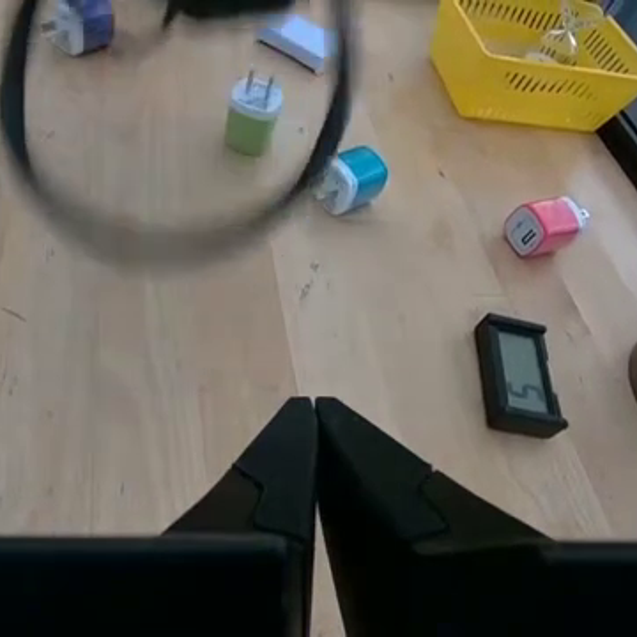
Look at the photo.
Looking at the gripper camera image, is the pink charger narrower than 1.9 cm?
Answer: No.
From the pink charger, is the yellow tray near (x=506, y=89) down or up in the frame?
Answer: Up.
